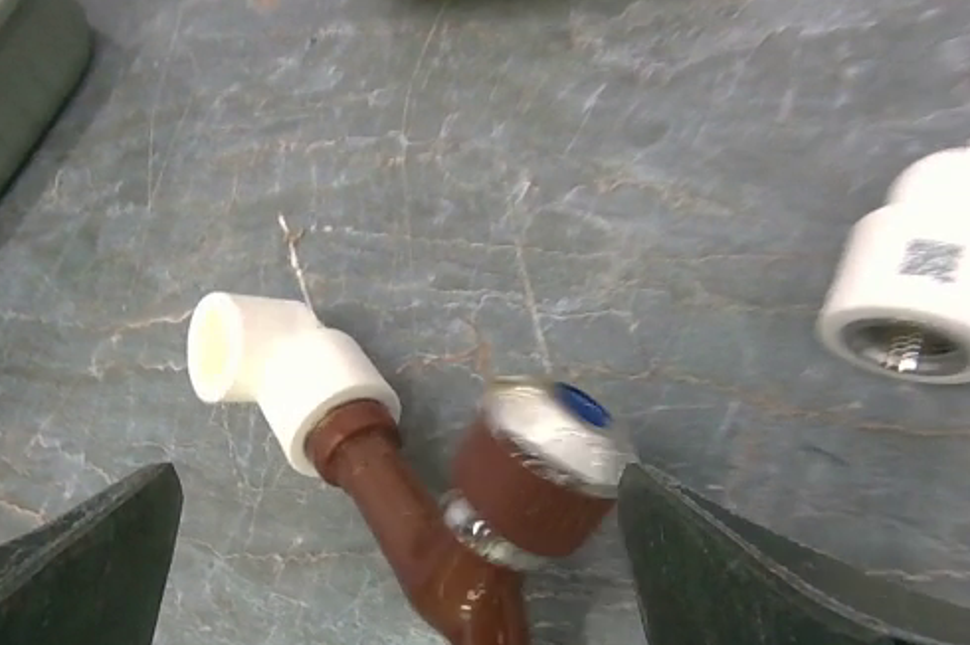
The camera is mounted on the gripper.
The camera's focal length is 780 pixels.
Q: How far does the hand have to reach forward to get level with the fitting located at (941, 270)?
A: Still 43mm.
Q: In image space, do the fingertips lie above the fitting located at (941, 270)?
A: No.
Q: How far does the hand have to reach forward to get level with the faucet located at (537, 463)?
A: Still 13mm.
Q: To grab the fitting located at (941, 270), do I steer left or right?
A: From what I can see, right.
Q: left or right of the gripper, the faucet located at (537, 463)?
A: I'd say right.
